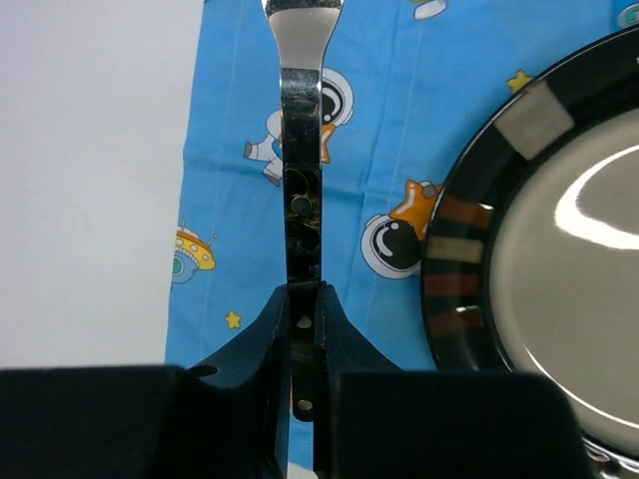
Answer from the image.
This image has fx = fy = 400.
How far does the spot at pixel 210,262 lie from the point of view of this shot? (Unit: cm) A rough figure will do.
Around 26 centimeters

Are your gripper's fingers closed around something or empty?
closed around a metal utensil

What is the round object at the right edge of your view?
a plate with a dark rim

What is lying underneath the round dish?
A blue cloth with a space-themed print is under the dish.

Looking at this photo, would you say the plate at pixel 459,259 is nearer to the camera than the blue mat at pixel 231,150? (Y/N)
Y

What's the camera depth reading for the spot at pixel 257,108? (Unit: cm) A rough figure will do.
Around 24 centimeters

